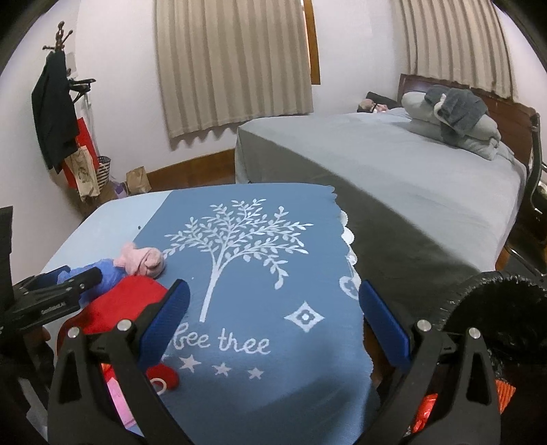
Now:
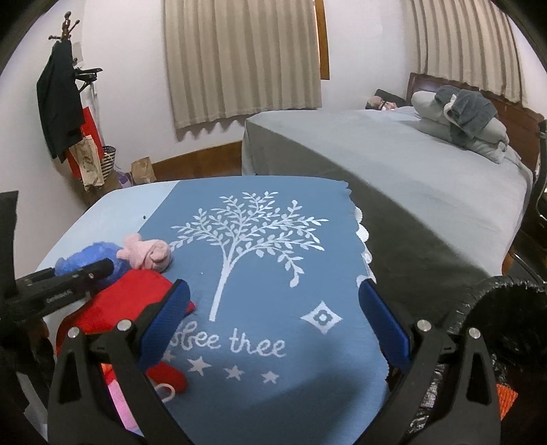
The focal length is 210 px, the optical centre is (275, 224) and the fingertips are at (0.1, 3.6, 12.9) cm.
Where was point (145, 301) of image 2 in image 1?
[141, 304]
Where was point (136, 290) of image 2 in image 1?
[132, 295]
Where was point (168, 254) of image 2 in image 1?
[161, 261]
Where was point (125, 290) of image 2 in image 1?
[121, 295]
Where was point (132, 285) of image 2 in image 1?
[128, 290]
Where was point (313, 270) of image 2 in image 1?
[297, 273]
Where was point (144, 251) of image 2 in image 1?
[139, 259]
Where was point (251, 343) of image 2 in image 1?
[238, 342]
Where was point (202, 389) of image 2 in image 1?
[193, 385]
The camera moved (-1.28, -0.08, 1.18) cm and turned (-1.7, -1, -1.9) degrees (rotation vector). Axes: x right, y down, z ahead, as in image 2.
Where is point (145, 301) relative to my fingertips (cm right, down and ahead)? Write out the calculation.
In image 1: (141, 304)
Lens distortion: too large to triangulate
Depth by eye: about 14.6 cm
Right of the camera: about -11.2 cm
Down from the camera: about 6.6 cm
From the fingertips = (right, down, depth) - fingertips = (-11.2, 6.6, 14.6) - (0.1, 3.6, 12.9) = (-11.3, 3.0, 1.7) cm
Between the fingers? no
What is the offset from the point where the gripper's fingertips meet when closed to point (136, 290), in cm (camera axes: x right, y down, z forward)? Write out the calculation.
In image 1: (132, 295)
Lens distortion: too large to triangulate
Depth by eye: about 15.5 cm
Right of the camera: about -12.8 cm
Down from the camera: about 6.1 cm
From the fingertips = (right, down, depth) - fingertips = (-12.8, 6.1, 15.5) - (0.1, 3.6, 12.9) = (-12.9, 2.5, 2.6) cm
Between the fingers? no
